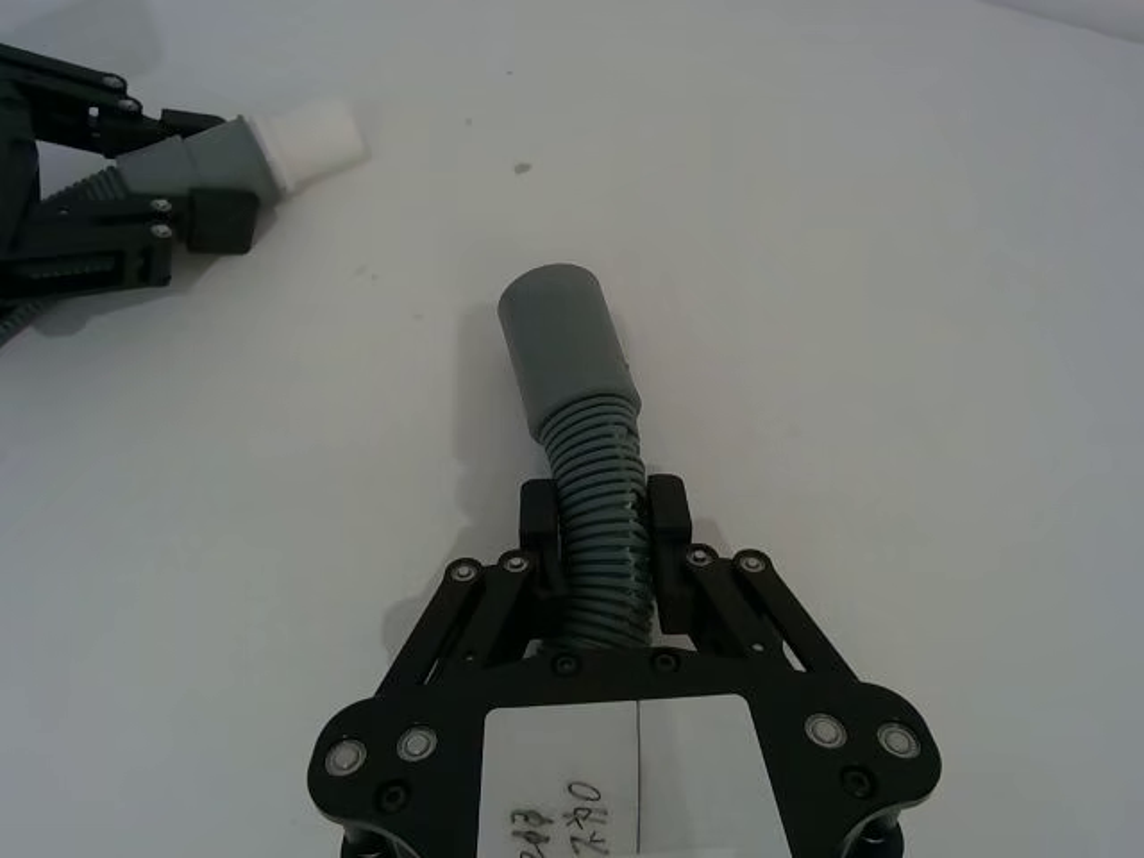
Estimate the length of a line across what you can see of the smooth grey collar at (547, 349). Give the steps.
True span ~ 2.6 cm
Opposite edges: (511, 359), (615, 331)
Apparent span = sqrt((615 - 511)**2 + (359 - 331)**2) = 108 px
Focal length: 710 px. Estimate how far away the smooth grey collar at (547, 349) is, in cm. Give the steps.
Distance = focal length * true span / apparent span = 710 * 2.6 / 108 = 17.1 cm
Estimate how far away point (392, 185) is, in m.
0.20
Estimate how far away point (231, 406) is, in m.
0.17
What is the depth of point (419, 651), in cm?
13.4
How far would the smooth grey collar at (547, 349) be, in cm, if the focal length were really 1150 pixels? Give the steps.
Distance = focal length * true span / apparent span = 1150 * 2.6 / 108 = 27.7 cm
